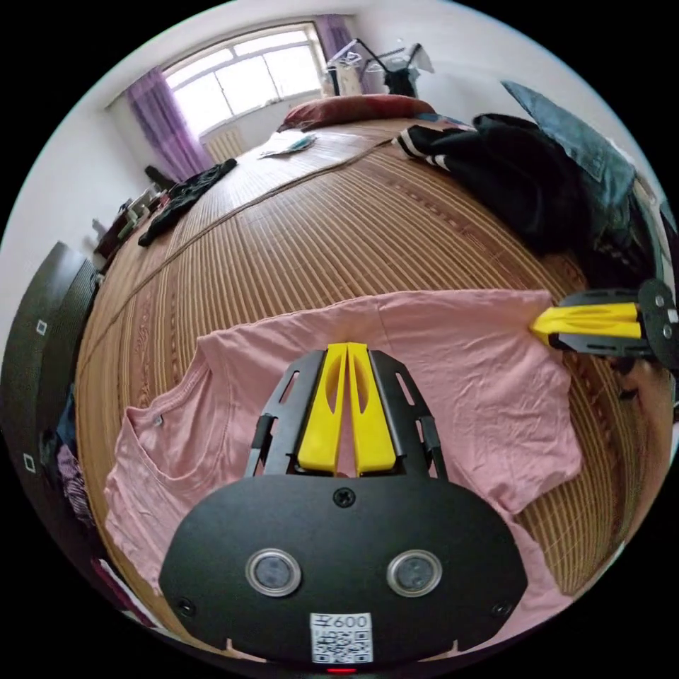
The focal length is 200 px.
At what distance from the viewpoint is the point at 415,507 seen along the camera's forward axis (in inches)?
1.67

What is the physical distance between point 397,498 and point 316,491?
0.91 inches

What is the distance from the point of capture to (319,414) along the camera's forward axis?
82 millimetres

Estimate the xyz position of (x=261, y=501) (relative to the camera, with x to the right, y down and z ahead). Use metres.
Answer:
(-0.023, 0.043, 0.043)

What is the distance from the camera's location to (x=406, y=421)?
7.6 cm

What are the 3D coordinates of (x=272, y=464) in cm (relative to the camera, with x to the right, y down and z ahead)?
(-2.5, 4.1, 6.0)

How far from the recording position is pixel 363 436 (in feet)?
0.238

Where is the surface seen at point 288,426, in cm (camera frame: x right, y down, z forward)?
(-2.2, 3.1, 7.4)

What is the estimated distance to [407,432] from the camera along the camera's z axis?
0.236 ft

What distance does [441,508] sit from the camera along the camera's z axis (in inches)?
1.63

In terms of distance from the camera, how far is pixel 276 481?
4.9cm

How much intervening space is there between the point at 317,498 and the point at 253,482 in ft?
0.065

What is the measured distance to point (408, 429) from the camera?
0.240 feet

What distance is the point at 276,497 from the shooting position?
45mm
